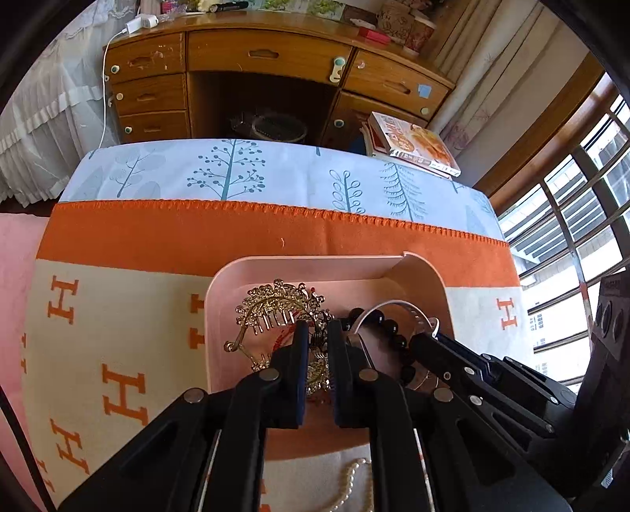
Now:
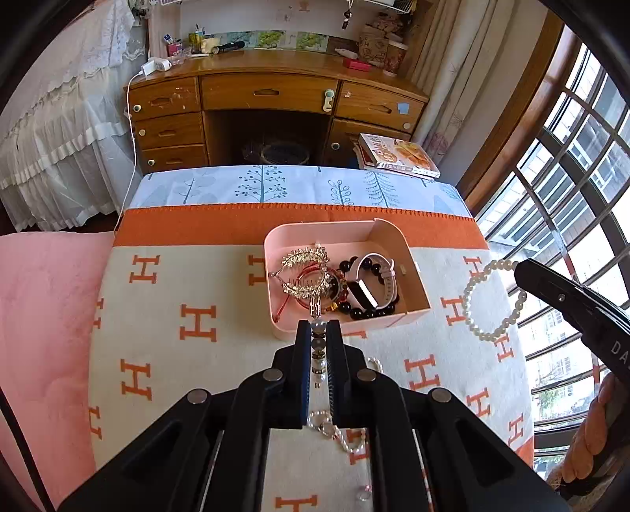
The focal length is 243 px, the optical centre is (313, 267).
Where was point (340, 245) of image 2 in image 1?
[341, 284]
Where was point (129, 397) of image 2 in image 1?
[67, 462]
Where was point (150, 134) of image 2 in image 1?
[128, 99]
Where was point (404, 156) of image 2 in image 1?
[421, 146]
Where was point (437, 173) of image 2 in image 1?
[457, 172]
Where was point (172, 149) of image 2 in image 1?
[151, 116]
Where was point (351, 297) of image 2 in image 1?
hidden
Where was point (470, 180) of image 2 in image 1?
[490, 185]
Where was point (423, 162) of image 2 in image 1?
[443, 156]
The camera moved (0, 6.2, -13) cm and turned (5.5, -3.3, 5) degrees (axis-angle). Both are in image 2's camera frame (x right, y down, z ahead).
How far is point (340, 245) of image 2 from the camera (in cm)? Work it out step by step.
Same point in image 1: (341, 284)
Lens distortion: small
Corrected for the turn = (341, 284) rotated by (-5.5, 3.3, -5) degrees = (358, 305)
Parallax in y = 305 − 245 = 60 px
Pixels from centre = 305 − 267 = 38 px
Depth = (focal length × move down − pixels from centre × move ahead) / parallax = (243 × 6.2 − 38 × (-13)) / 60 = (1506.6 − (-494)) / 60 = 2000.6 / 60 = 33.3 cm
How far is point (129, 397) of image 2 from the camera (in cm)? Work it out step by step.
Same point in image 1: (67, 462)
Lens distortion: too large to triangulate
Depth ≈ 19.1 cm
